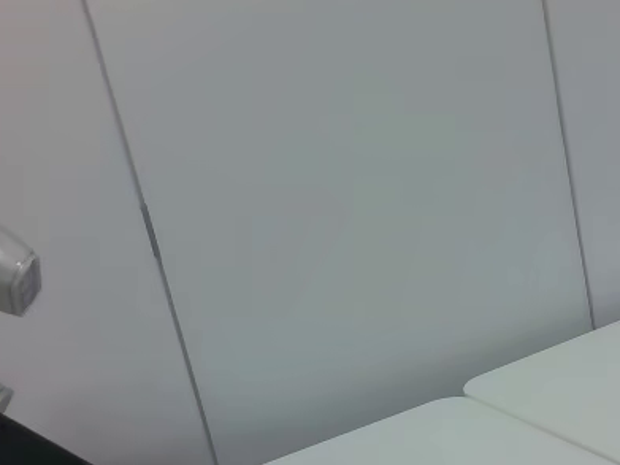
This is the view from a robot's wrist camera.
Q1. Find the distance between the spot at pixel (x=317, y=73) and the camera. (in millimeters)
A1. Maybe 801 millimeters.

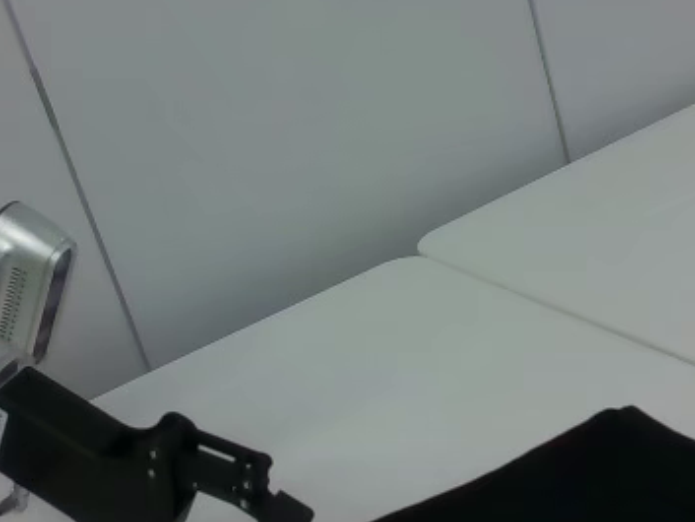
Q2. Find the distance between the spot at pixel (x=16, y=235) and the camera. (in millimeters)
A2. Maybe 574 millimeters.

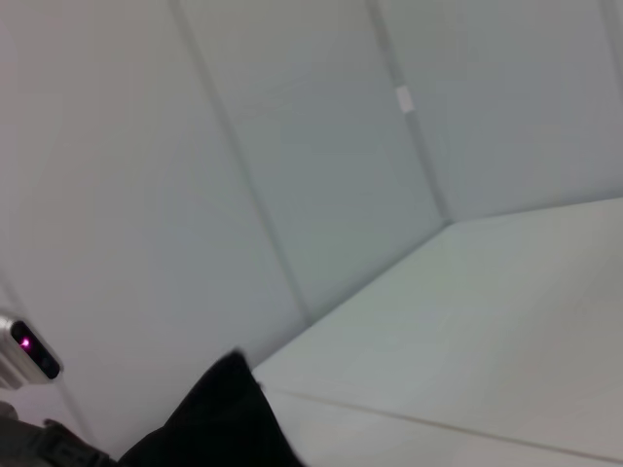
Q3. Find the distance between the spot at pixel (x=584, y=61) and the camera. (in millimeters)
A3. Maybe 897 millimeters.

